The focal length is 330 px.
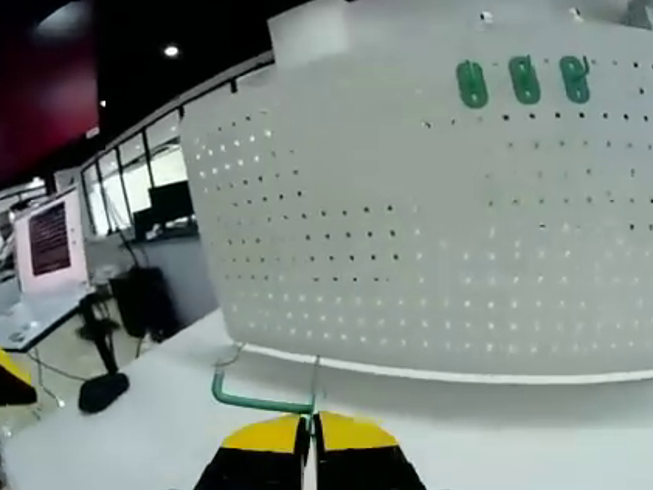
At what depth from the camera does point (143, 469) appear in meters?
0.252

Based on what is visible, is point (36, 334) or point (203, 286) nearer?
point (36, 334)

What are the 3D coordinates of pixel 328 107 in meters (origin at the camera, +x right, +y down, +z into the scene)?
(0.003, -0.146, 0.327)

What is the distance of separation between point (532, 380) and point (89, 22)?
37.05 inches

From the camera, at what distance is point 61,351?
7.450ft

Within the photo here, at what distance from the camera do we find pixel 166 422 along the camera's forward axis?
1.096 feet

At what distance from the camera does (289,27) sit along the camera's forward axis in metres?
2.457

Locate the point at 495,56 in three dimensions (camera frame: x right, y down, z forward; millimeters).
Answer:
(156, -174, 236)

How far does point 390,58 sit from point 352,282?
249mm

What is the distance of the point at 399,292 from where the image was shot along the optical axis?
0.352 metres

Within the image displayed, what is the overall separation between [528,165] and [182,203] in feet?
9.576

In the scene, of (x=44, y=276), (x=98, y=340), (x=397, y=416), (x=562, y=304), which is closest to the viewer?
(x=562, y=304)

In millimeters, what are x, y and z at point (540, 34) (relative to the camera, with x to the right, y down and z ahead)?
(198, -195, 206)

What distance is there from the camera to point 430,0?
2101mm

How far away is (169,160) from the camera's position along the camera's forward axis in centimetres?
453.1

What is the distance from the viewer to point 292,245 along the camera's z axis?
1.317 ft

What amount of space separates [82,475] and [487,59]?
0.608m

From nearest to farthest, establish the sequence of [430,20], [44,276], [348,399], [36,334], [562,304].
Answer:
[562,304]
[348,399]
[36,334]
[44,276]
[430,20]

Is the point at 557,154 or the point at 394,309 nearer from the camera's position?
the point at 557,154

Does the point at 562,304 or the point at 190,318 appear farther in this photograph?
the point at 190,318

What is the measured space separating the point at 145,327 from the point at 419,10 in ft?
11.549

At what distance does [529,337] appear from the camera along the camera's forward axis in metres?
0.293

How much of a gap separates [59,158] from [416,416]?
82.0 centimetres
